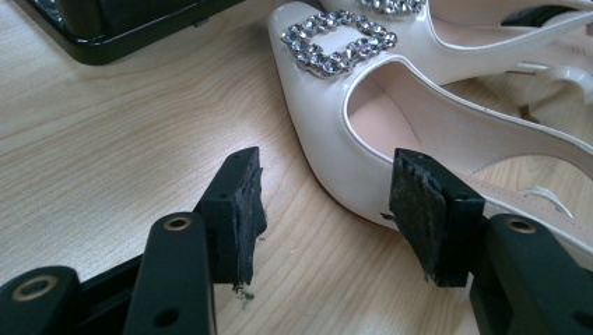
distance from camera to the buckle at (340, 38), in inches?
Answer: Around 6.1 inches
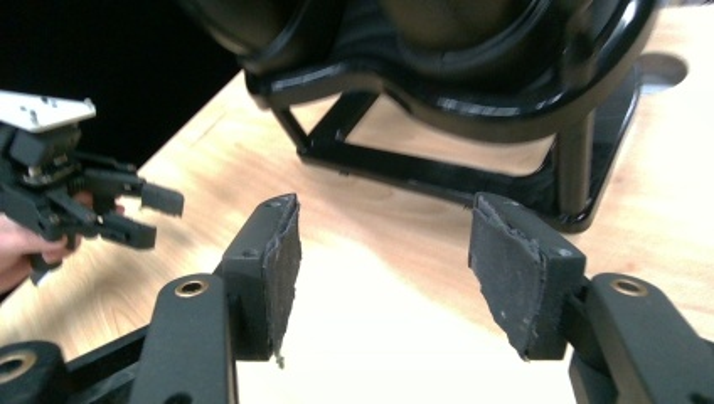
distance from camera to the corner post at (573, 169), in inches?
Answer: Around 7.5 inches
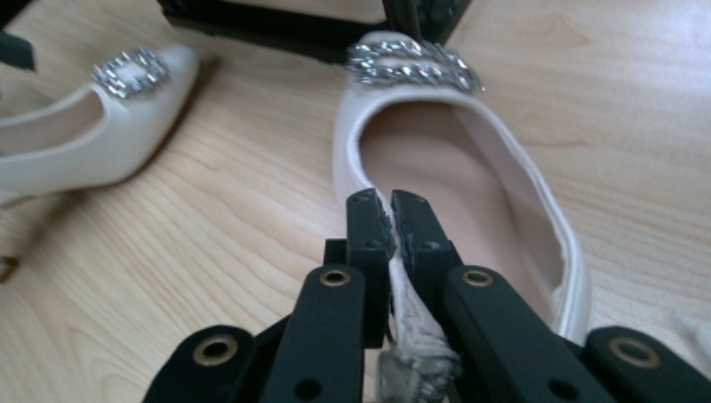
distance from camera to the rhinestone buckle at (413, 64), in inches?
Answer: Around 6.3 inches
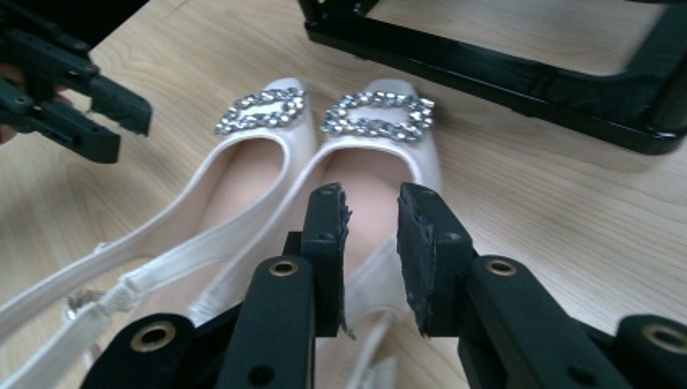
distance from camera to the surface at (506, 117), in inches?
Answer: Around 8.2 inches
